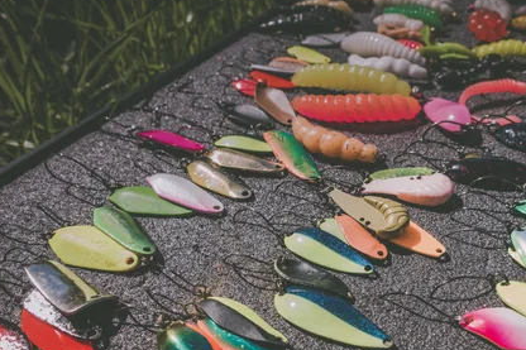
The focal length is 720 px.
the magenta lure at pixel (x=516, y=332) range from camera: 160 mm
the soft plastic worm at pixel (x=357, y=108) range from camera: 221 mm
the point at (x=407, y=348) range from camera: 160 mm
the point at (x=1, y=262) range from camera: 175 mm
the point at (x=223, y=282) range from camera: 174 mm
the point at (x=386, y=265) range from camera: 179 mm
